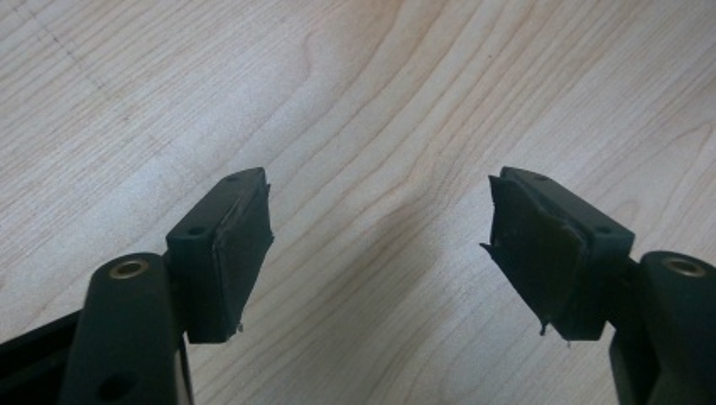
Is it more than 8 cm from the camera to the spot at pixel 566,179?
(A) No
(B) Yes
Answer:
(B)
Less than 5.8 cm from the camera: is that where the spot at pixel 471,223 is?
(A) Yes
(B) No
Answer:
(B)
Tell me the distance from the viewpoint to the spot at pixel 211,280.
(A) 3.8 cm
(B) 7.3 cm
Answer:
(B)
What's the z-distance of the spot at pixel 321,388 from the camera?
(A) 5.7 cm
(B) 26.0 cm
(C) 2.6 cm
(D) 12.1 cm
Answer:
(D)
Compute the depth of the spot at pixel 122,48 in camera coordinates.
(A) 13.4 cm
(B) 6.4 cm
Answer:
(A)
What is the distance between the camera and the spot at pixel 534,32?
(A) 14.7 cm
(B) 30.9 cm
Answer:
(A)
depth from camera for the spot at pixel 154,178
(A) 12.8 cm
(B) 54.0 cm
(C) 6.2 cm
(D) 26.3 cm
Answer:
(A)
